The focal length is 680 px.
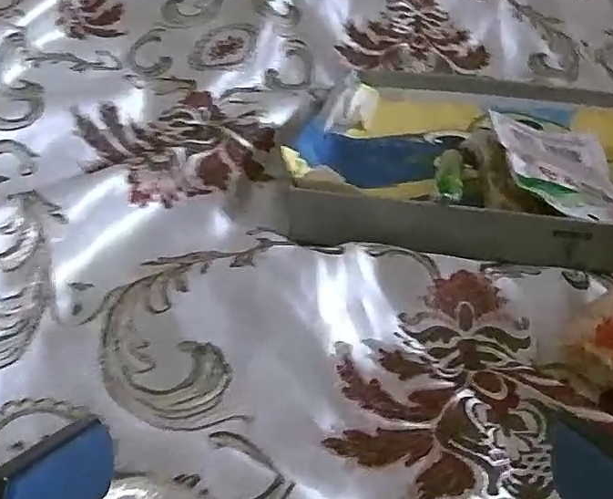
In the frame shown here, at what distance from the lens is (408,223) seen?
1.252 feet

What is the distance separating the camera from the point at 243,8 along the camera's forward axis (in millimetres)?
630

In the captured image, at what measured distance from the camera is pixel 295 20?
63.7 centimetres

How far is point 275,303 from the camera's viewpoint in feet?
1.054

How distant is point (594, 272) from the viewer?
1.225 feet

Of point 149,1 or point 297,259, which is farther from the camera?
point 149,1

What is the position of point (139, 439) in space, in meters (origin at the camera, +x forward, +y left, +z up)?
(0.251, 0.065, -0.073)

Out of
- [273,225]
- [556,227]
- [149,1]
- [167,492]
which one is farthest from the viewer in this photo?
[149,1]

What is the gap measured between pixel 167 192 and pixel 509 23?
0.465 m

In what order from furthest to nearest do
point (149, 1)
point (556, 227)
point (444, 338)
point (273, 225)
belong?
point (149, 1) → point (273, 225) → point (556, 227) → point (444, 338)

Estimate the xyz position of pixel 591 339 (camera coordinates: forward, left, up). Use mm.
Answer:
(302, -135, -43)

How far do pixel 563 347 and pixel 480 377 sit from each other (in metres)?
0.047

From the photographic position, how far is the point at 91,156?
1.367ft

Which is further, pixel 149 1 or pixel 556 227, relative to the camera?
pixel 149 1

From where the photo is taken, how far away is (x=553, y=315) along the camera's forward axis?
342mm

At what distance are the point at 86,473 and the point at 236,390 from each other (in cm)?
16.1

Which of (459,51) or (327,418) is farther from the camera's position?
(459,51)

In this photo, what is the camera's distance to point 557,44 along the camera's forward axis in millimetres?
675

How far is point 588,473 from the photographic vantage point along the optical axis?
4.59 inches

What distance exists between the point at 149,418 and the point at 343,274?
13.3 centimetres

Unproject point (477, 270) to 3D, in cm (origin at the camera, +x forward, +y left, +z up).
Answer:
(36.3, -9.3, -1.1)

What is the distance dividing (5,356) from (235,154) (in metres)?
0.219

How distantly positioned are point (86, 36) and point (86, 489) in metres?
0.562
